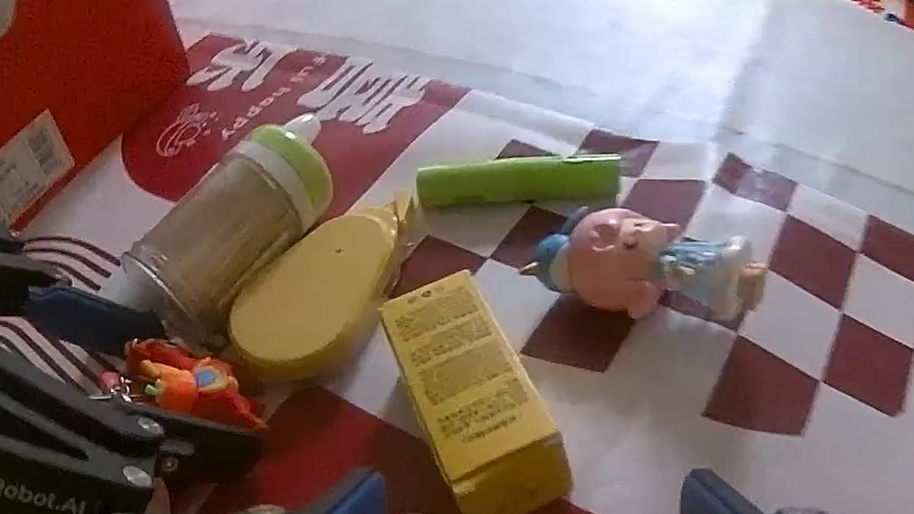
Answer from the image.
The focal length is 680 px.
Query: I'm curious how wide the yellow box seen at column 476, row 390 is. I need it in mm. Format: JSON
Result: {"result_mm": 31}
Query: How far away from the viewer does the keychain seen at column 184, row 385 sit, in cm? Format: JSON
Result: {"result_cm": 19.0}
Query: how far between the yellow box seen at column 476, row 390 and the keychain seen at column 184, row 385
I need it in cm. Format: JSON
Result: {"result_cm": 9.5}
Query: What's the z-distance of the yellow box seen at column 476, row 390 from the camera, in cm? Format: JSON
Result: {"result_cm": 17.3}
